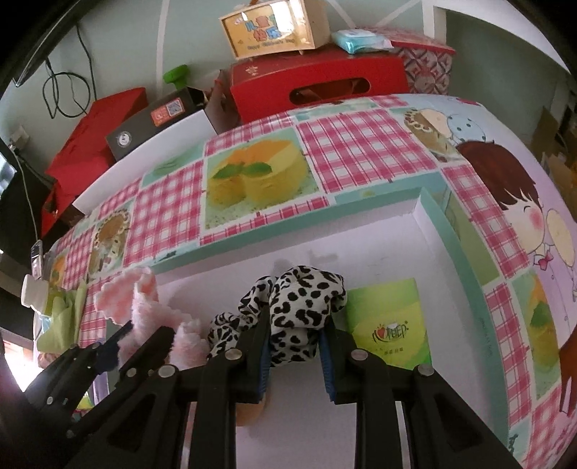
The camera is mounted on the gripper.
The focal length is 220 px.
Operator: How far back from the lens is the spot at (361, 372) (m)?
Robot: Its depth is about 0.069 meters.
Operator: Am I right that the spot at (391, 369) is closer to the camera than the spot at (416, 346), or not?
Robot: Yes
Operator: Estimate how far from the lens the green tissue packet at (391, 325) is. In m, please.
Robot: It's about 0.108 meters away.
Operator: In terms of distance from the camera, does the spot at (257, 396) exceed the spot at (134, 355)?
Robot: No
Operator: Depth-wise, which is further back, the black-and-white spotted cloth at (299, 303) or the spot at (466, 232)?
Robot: The more distant is the spot at (466, 232).
